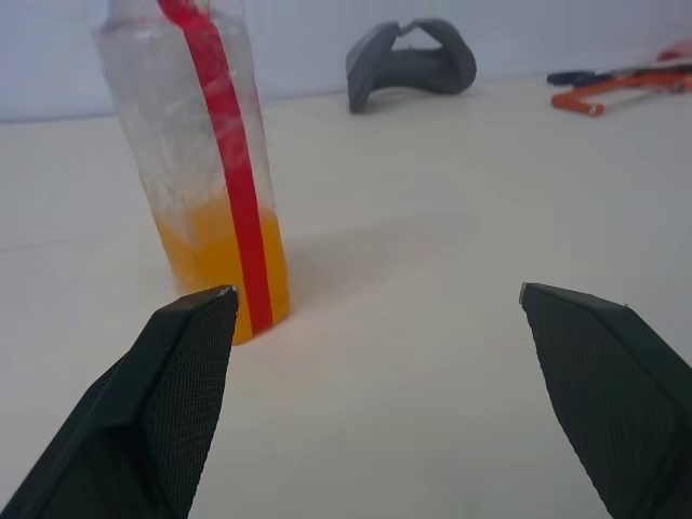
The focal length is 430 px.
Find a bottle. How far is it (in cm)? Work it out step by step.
Pixel: (200, 163)
Edge pixels: (141, 181), (265, 147)
Apparent span = √((265 − 141)² + (181 − 147)²) = 129 px
Physical span ≈ 5.5 cm
Distance = focal length × physical span ÷ apparent span = 430 × 5.5 ÷ 129 = 18.3 cm
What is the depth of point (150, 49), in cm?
14.8
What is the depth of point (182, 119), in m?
0.160
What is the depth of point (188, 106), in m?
0.159
